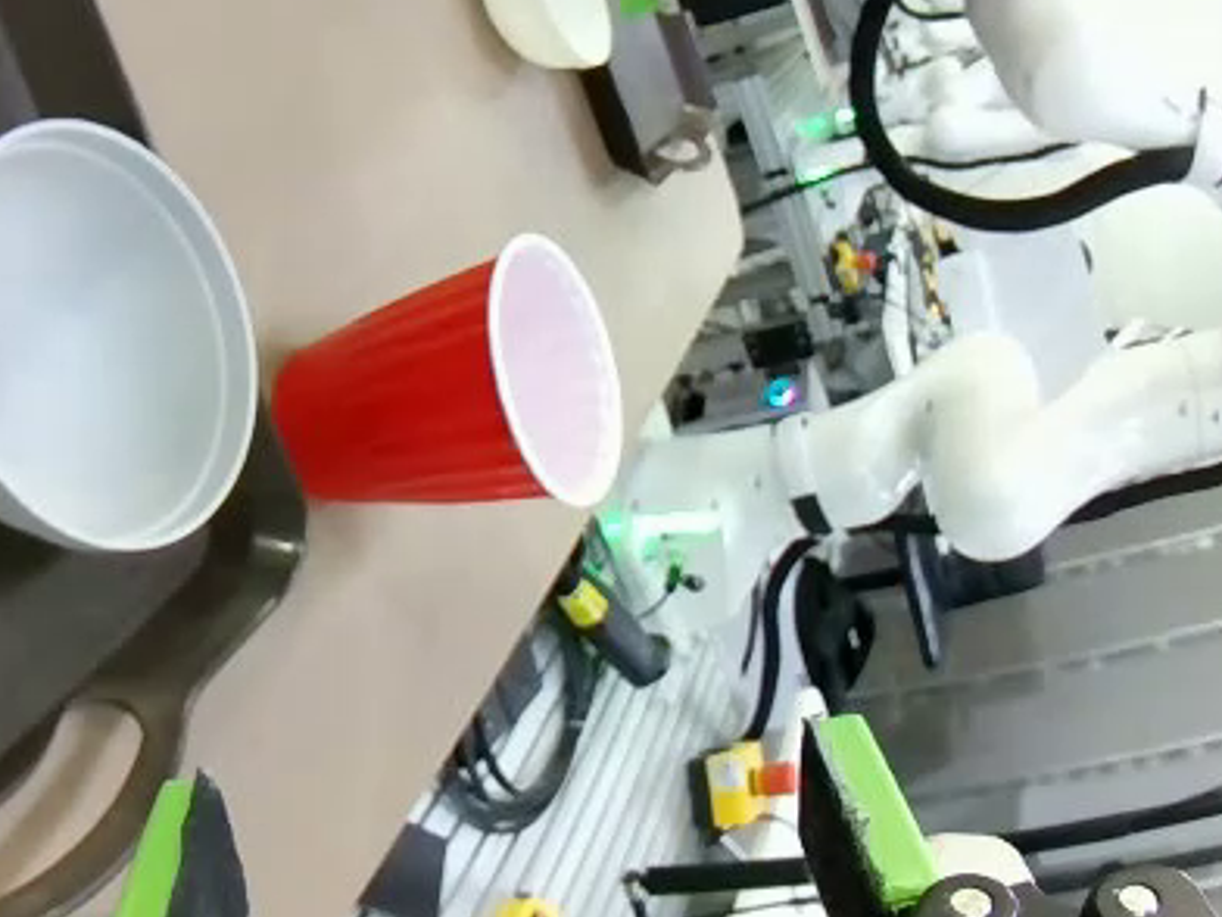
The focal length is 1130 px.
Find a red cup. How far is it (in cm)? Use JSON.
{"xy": [475, 388], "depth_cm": 35.7}
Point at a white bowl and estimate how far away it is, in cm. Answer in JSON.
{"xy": [73, 347], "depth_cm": 30.8}
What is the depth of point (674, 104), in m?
0.971
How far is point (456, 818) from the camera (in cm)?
70.6
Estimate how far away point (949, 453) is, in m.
0.886
